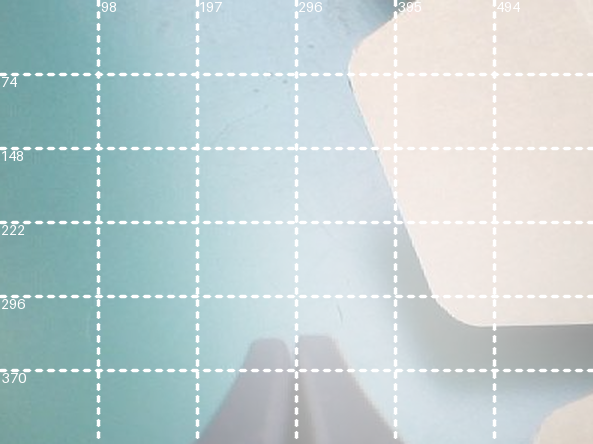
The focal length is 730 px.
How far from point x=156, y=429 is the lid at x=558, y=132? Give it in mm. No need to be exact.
197 millimeters
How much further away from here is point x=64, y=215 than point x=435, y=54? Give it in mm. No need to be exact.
90 millimeters
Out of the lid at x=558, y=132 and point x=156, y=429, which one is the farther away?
point x=156, y=429
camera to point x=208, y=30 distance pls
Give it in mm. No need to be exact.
420 millimeters
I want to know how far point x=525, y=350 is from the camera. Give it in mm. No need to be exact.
309 millimeters
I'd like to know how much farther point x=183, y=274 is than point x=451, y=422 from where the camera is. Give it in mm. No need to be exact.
46 millimeters
